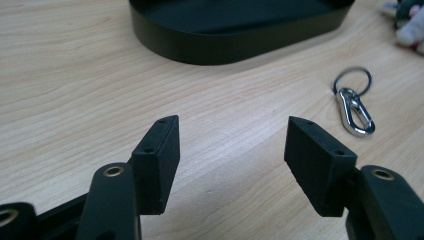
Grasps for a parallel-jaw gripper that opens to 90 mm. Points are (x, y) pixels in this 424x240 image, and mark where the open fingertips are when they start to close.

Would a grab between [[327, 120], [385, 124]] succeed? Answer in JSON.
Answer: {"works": true}

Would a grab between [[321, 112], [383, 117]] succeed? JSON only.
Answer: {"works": true}

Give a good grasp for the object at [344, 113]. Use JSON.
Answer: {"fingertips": [[327, 110], [376, 115]]}

